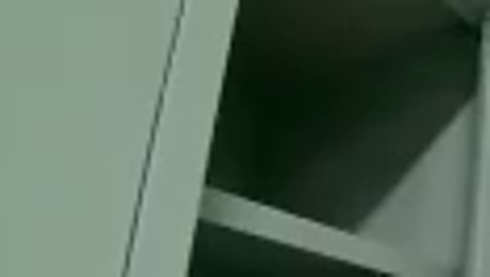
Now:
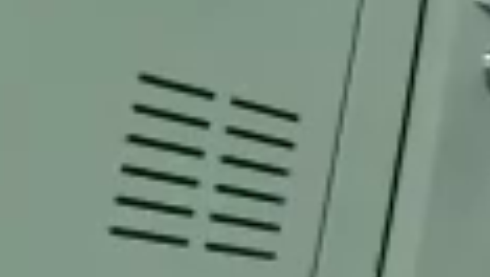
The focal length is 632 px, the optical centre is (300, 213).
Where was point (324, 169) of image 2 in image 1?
out of view
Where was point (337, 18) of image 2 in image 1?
[105, 267]
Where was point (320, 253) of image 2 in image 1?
out of view
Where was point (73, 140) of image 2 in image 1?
out of view
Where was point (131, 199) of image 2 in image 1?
out of view
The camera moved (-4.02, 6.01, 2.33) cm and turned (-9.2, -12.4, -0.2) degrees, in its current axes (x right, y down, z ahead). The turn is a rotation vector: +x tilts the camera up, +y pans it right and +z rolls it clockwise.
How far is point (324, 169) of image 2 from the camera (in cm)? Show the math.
Same point in image 1: out of view, so can't triangulate
Estimated depth ~ 25.8 cm
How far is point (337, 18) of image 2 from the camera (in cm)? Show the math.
Same point in image 1: (105, 267)
Lens distortion: too large to triangulate
Estimated depth ~ 25.7 cm
